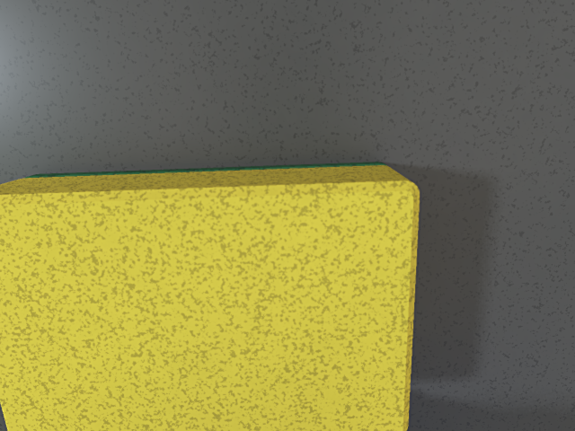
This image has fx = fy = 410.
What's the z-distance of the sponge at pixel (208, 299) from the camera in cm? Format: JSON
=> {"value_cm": 10.1}
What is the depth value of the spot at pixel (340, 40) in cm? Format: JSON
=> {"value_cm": 11.7}
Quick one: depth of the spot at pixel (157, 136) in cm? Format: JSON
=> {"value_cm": 12.4}
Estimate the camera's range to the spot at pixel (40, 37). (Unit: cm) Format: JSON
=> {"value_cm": 11.7}
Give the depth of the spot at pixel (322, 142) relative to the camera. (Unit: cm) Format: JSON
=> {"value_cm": 12.4}
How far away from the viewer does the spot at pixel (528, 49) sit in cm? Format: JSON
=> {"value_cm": 11.7}
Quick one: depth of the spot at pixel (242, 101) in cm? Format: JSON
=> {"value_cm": 12.1}
